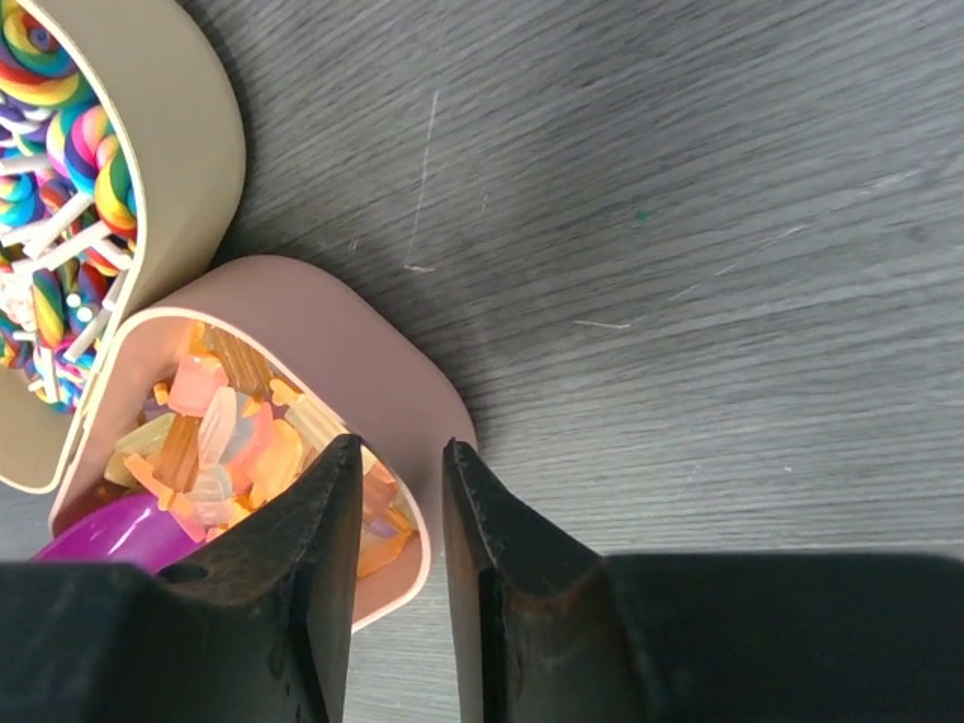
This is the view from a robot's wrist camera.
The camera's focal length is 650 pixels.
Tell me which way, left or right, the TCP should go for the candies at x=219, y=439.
Left
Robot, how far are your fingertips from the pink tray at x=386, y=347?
Around 1.1 inches
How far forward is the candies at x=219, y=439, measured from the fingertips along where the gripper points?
Around 1.2 inches
